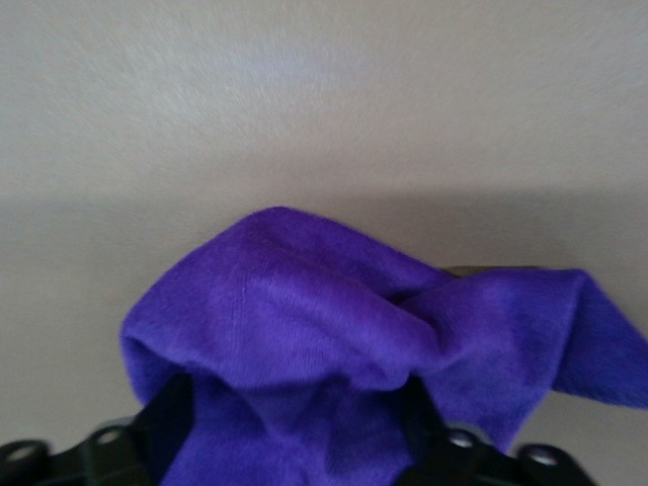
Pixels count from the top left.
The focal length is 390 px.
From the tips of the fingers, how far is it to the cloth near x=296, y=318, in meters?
0.055 meters

